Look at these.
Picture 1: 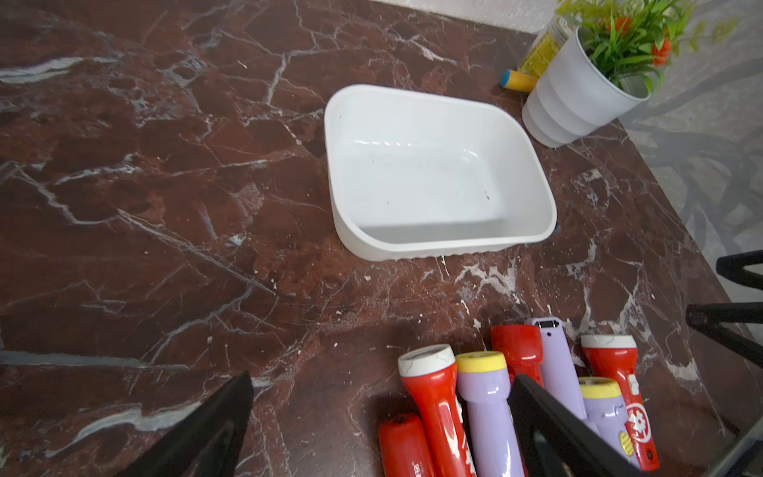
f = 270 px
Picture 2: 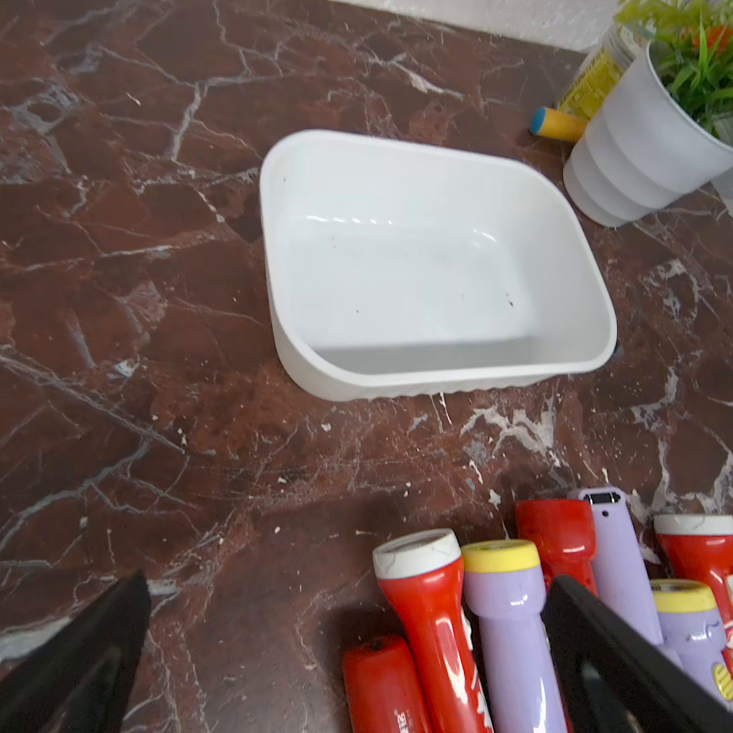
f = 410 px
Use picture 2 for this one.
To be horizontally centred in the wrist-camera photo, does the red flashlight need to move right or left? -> left
